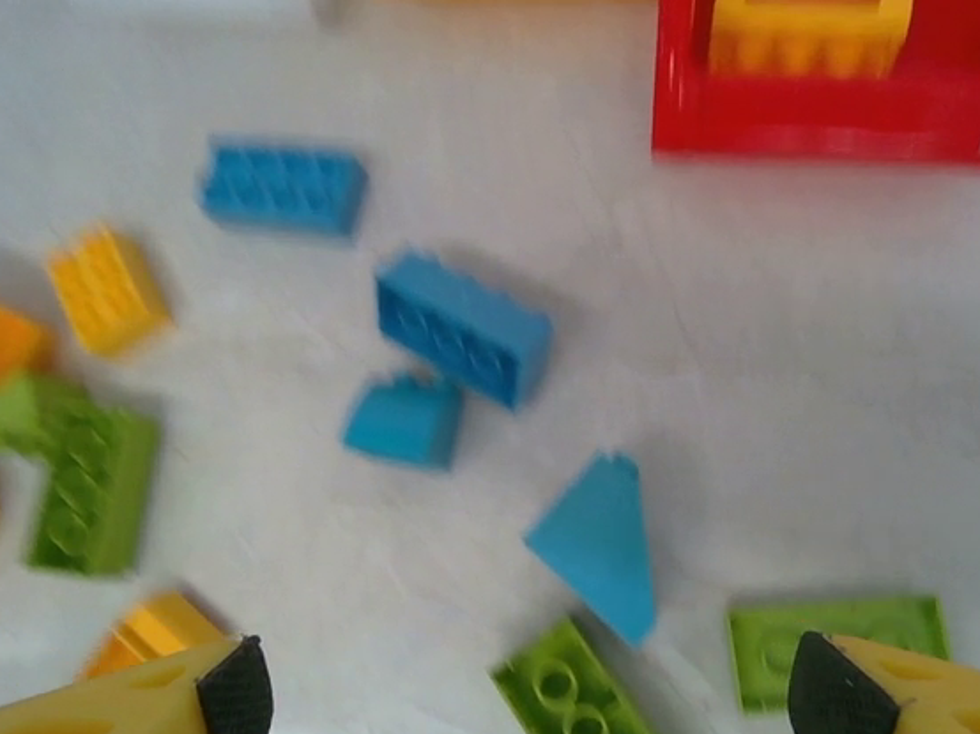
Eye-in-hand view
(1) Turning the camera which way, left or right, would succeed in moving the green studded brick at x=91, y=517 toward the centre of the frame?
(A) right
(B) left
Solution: (B) left
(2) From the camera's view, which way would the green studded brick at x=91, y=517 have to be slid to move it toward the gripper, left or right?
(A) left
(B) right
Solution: (B) right
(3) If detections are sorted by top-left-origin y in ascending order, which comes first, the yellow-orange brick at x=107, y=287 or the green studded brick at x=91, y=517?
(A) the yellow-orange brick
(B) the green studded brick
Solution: (A) the yellow-orange brick
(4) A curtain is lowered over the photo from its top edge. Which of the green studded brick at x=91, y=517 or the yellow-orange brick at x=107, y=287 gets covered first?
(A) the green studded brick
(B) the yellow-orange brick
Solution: (B) the yellow-orange brick
